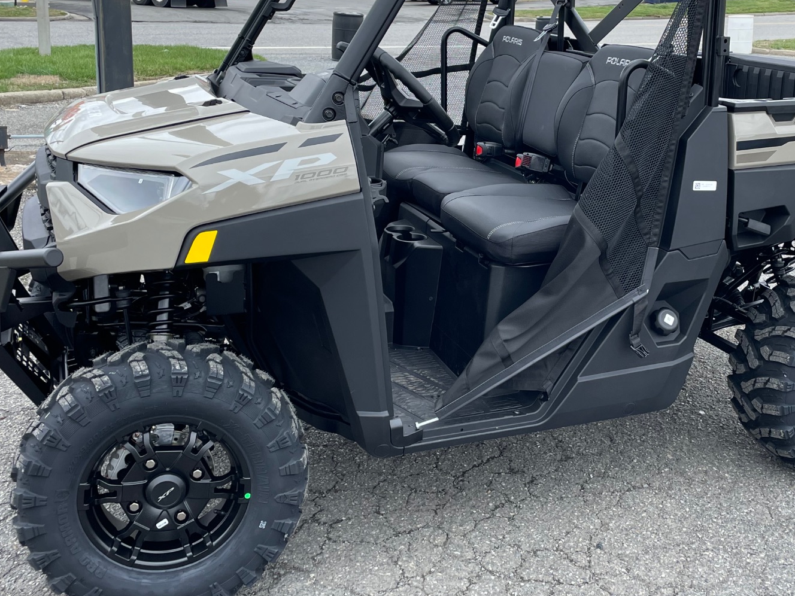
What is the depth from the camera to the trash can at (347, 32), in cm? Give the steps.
Opposite edges: (340, 11), (339, 60)
Physical size parallel to the image plane ≈ 16.1 cm
Size in pixels = √((340 − 339)² + (60 − 11)²) = 49 px
Focal length ≈ 980 px
Distance = focal length × physical size / size in pixels = 980 × 16.1 / 49 = 322.0 cm
